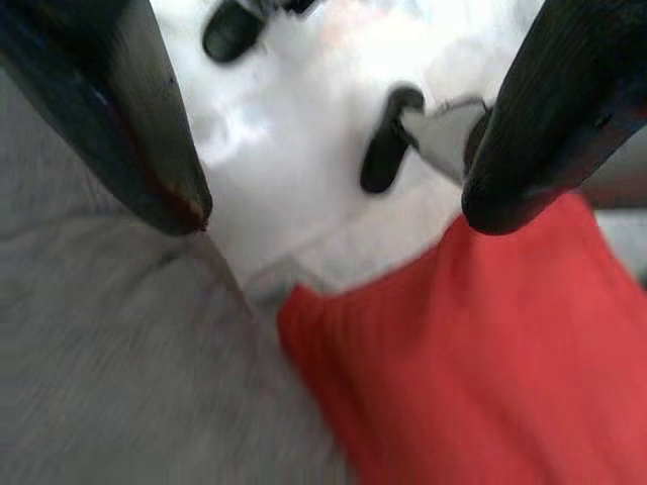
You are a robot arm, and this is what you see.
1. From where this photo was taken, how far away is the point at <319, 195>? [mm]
670
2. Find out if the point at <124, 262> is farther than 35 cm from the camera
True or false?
false
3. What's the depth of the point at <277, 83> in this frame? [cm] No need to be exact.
60
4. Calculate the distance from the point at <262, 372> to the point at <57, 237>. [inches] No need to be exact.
5
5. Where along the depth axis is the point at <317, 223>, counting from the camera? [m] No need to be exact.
0.68
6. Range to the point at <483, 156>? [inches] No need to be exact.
3
